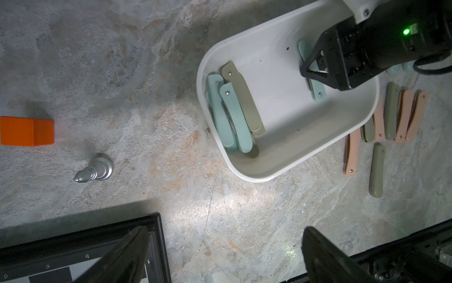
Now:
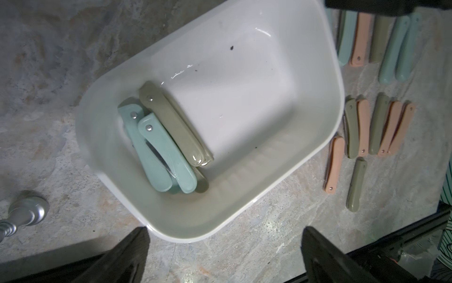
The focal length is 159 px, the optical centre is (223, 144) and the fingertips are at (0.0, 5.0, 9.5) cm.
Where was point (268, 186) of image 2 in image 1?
[299, 159]
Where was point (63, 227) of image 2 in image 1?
[121, 187]
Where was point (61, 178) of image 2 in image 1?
[124, 145]
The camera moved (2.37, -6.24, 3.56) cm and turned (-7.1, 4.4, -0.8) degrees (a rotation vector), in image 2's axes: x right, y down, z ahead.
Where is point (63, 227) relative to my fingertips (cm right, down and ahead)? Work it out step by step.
Match in image 1: (121, 187)
Lens distortion: small
Corrected for the turn = (121, 187) rotated by (7.1, -4.4, 0.8) degrees = (105, 167)
Disparity in y = 167 − 227 = -60 px
Pixels from centre = 167 − 144 = 23 px
Depth = (focal length × move down − pixels from centre × move ahead) / disparity = (159 × (-6.24) − 23 × 3.56) / (-60) = (-992.16 − 81.88) / (-60) = -1074.04 / (-60) = 17.9 cm
Right of the camera ≈ -18.1 cm
Down from the camera ≈ 8.8 cm
Offset = (right, down, depth) − fingertips = (-18.1, 8.8, 17.9) − (0.0, 5.0, 9.5) = (-18.1, 3.8, 8.4) cm
Between the fingers? no
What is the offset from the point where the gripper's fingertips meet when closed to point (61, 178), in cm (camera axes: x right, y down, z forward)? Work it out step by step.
Match in image 1: (124, 145)
Lens distortion: small
Corrected for the turn = (124, 145) rotated by (7.1, -4.4, 0.8) degrees = (105, 123)
Disparity in y = 123 − 178 = -55 px
Pixels from centre = 123 − 144 = -21 px
Depth = (focal length × move down − pixels from centre × move ahead) / disparity = (159 × (-6.24) − (-21) × 3.56) / (-55) = (-992.16 − (-74.76)) / (-55) = -917.4 / (-55) = 16.7 cm
Right of the camera ≈ -17.1 cm
Down from the camera ≈ 3.4 cm
Offset = (right, down, depth) − fingertips = (-17.1, 3.4, 16.7) − (0.0, 5.0, 9.5) = (-17.1, -1.6, 7.2) cm
Between the fingers? no
